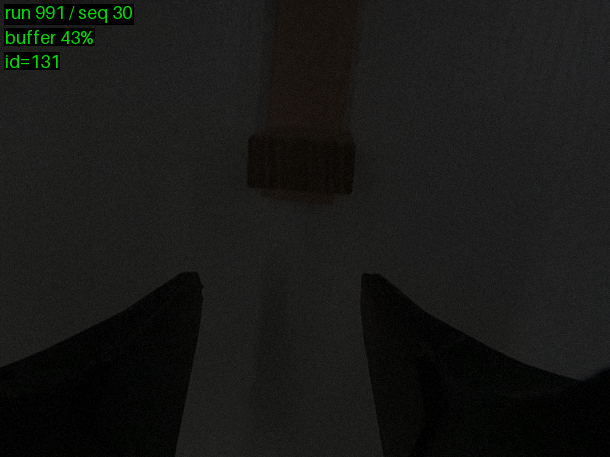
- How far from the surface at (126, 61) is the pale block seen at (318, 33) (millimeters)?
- 82 mm.
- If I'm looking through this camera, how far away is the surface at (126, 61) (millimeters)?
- 204 mm.
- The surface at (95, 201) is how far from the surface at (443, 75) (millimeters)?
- 158 mm.
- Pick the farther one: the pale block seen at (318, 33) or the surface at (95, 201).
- The surface at (95, 201).
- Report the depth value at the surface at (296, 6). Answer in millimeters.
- 181 mm.
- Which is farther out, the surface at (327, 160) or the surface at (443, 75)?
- The surface at (443, 75).
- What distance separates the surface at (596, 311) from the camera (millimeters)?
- 216 mm.
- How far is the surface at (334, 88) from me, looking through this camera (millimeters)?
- 188 mm.
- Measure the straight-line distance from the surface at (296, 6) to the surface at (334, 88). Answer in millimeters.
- 32 mm.
